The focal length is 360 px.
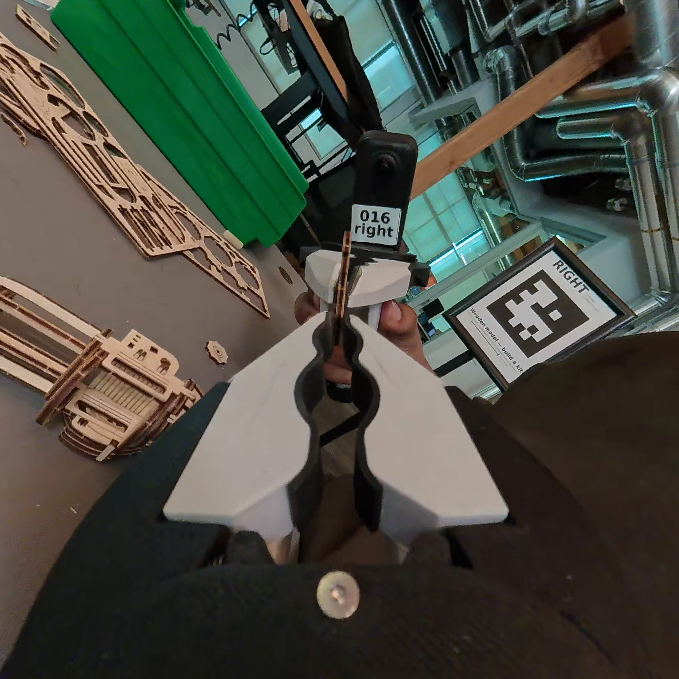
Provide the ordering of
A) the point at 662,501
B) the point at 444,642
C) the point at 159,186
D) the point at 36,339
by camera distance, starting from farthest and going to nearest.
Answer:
the point at 159,186
the point at 662,501
the point at 36,339
the point at 444,642

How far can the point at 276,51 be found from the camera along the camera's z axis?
1.742 meters

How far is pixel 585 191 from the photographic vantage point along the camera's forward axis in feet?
11.327

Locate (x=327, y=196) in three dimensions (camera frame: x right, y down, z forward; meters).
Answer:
(-0.079, -0.941, 2.403)

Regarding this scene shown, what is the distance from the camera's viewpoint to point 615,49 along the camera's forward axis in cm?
237.1

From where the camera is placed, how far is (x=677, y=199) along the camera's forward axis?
85.12 inches

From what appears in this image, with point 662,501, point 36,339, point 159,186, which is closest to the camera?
point 36,339

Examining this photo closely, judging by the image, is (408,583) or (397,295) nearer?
(408,583)

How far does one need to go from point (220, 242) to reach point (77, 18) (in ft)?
0.760

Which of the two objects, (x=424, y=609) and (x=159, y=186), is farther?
(x=159, y=186)

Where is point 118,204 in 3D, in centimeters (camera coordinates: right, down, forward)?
(-15.8, -9.5, 26.0)

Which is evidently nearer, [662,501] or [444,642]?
[444,642]

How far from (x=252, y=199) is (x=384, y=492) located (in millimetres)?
424

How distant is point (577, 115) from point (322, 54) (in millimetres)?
2331

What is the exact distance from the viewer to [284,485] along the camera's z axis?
6.9cm

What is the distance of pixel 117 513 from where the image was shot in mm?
64

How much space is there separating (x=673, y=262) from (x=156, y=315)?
3.411 meters

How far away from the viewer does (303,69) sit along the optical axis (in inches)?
62.86

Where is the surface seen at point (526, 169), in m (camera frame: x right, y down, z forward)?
(1.860, -1.681, 3.608)

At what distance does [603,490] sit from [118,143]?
451 mm

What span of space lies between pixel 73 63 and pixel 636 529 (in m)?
0.568

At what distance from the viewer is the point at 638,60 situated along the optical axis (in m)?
2.130

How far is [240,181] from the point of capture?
1.378 feet
